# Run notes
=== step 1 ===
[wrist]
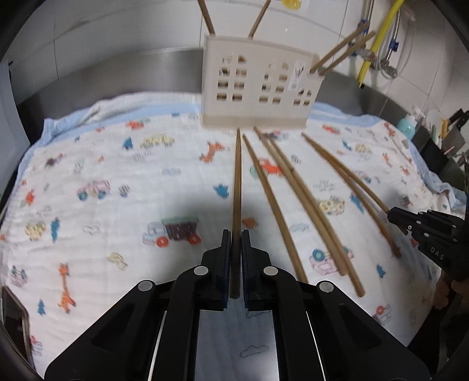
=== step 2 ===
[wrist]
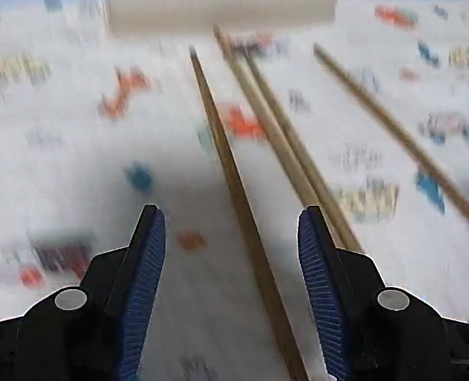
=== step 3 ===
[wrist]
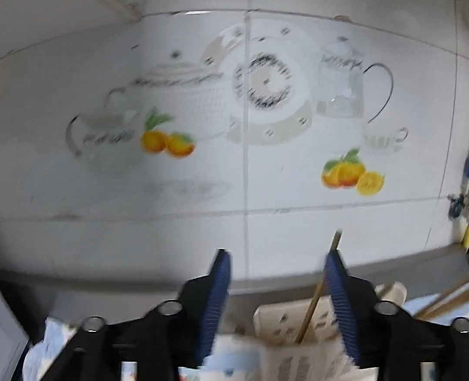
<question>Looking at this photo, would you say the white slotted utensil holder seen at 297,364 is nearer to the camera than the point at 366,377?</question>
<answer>yes</answer>
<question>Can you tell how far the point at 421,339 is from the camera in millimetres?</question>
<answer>roughly 55 millimetres</answer>
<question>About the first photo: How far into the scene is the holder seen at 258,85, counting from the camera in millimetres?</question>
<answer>roughly 223 millimetres</answer>
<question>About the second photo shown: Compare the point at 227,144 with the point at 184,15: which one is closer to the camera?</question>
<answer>the point at 227,144</answer>
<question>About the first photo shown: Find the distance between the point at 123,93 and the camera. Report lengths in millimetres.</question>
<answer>roughly 268 millimetres</answer>
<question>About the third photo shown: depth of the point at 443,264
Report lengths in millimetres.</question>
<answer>roughly 391 millimetres</answer>
